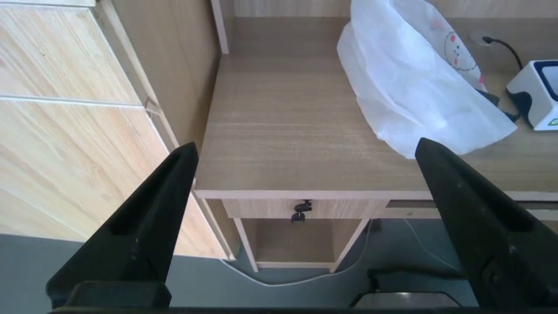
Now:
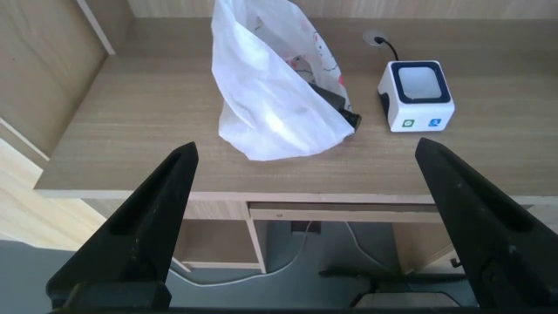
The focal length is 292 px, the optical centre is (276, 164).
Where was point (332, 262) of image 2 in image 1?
[398, 261]
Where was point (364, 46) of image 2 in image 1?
[474, 46]
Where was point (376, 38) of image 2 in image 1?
[484, 38]
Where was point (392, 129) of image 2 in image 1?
[536, 128]
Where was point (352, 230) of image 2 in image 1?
[414, 230]
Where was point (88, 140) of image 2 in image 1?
[232, 140]
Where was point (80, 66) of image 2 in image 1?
[205, 65]
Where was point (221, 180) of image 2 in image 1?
[381, 179]
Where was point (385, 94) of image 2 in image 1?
[523, 93]
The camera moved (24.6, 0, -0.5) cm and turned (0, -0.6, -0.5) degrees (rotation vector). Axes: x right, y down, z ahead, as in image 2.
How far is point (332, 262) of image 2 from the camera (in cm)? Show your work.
In image 1: (398, 261)
Lens distortion: small
With the camera's turn undone = (398, 261) rotated by (0, 0.6, 0.5) degrees = (401, 263)
Disparity in x = 401 - 332 = 69 px
Pixels from centre = 401 - 276 = 125 px
Depth = (focal length · move right - pixels from centre · move ahead) / disparity = (292 · 24.6 - 125 · (-0.5)) / 69 = (7183.2 - (-62.5)) / 69 = 7245.7 / 69 = 105.0 cm
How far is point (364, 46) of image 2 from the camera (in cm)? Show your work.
In image 1: (474, 46)
Lens distortion: small
With the camera's turn undone = (474, 46) rotated by (0, 0.6, 0.5) degrees = (480, 47)
Disparity in x = 480 - 364 = 116 px
Pixels from centre = 480 - 276 = 204 px
Depth = (focal length · move right - pixels from centre · move ahead) / disparity = (292 · 24.6 - 204 · (-0.5)) / 116 = (7183.2 - (-102)) / 116 = 7285.2 / 116 = 62.8 cm
